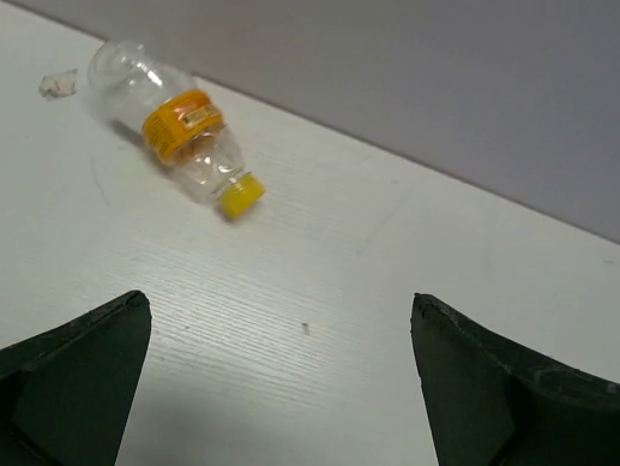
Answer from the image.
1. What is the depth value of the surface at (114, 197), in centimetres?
34.6 centimetres
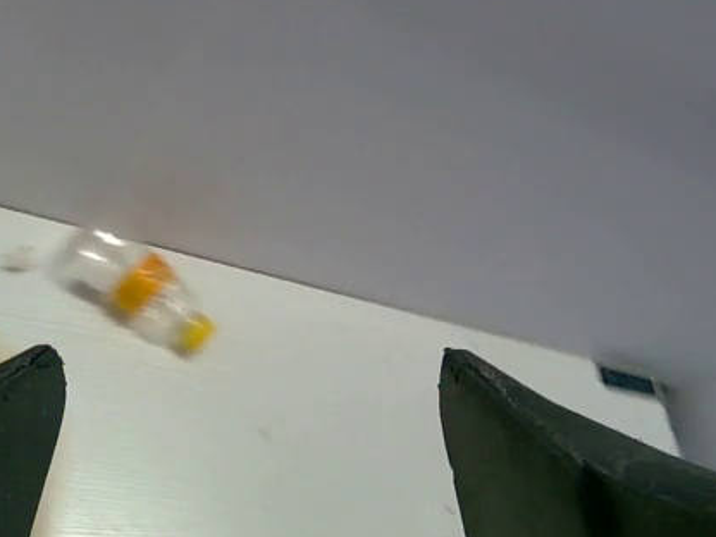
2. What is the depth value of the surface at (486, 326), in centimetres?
81.7 centimetres
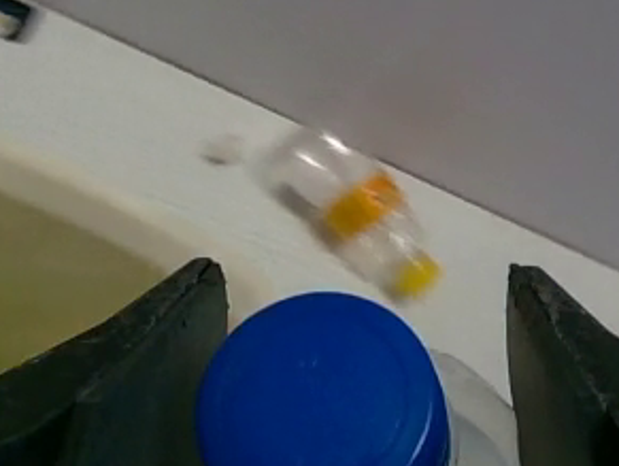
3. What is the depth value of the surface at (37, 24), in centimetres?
59.3 centimetres
